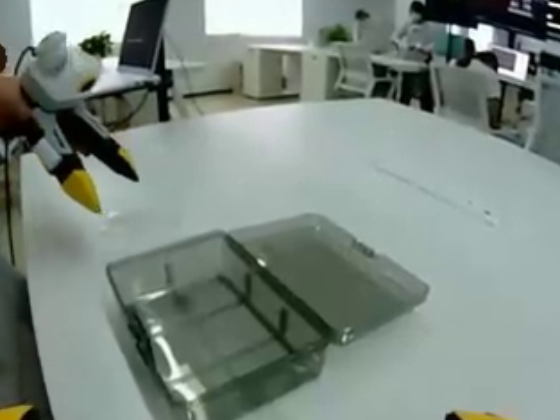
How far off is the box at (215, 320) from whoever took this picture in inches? 12.0 inches
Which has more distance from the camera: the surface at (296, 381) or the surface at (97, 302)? the surface at (97, 302)
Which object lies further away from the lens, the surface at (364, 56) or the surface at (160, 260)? the surface at (364, 56)
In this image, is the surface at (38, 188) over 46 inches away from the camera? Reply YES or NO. NO
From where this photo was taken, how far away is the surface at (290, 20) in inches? 208.9 inches
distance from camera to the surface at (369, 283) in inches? 12.8 inches
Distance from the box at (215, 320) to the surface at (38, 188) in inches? 17.6 inches
